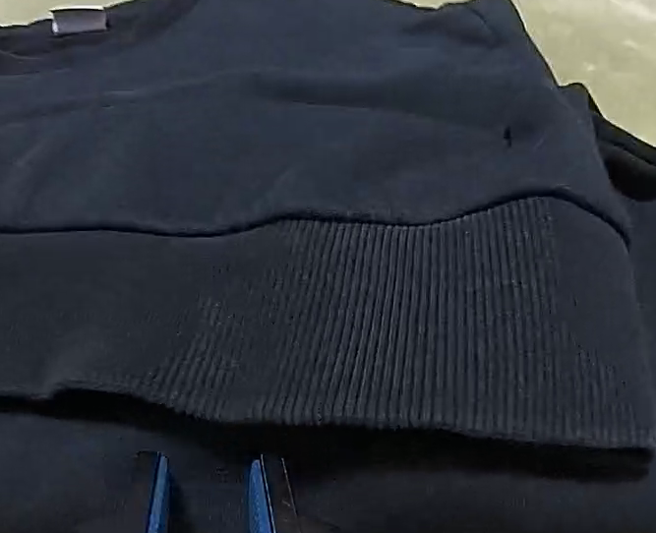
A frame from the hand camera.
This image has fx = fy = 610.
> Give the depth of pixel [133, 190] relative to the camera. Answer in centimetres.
16.8
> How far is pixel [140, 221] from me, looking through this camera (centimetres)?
15.8
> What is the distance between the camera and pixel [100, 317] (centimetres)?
13.8
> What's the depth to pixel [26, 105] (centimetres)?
27.9
